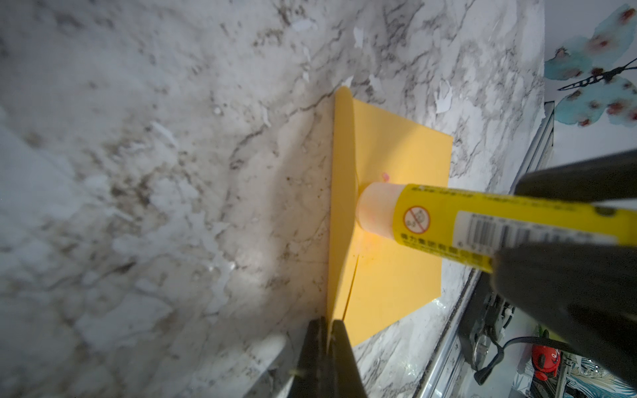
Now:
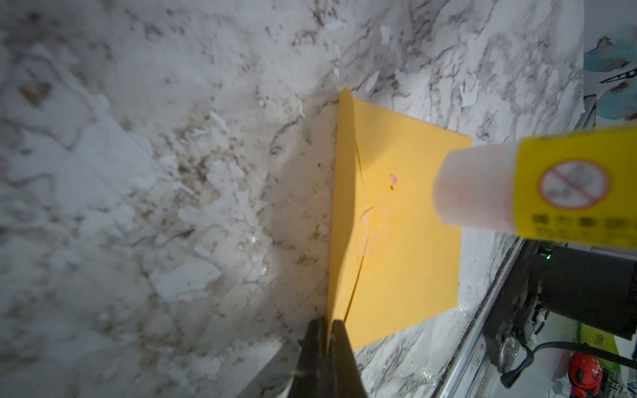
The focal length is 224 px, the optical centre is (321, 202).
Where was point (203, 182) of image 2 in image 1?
[145, 205]
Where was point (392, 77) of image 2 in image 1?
[366, 82]
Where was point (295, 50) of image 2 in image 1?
[257, 51]
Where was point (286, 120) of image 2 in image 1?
[248, 130]
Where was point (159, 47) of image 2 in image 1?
[79, 42]
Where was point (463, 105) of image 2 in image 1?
[437, 112]
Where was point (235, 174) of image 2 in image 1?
[186, 194]
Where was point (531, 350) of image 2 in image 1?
[501, 347]
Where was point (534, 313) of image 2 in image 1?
[503, 309]
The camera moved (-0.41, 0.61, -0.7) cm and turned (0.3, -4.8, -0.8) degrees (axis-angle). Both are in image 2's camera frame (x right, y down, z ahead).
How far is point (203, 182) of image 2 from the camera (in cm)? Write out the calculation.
Same point in image 1: (145, 205)
Lens distortion: small
Corrected for the turn = (145, 205) rotated by (-0.3, 4.8, 0.8) degrees = (173, 204)
Disparity in x = 173 − 203 = -30 px
Pixels from centre = 173 − 321 = -148 px
Depth = (focal length × move right − pixels from centre × move ahead) ÷ disparity = (224 × (-0.41) − (-148) × (-0.7)) ÷ (-30) = (-91.84 − 103.6) ÷ (-30) = -195.44 ÷ (-30) = 6.5 cm
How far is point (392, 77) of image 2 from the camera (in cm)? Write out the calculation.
Same point in image 1: (366, 82)
Lens distortion: small, but non-square pixels can throw off triangulation
Depth by eye ≈ 10.4 cm
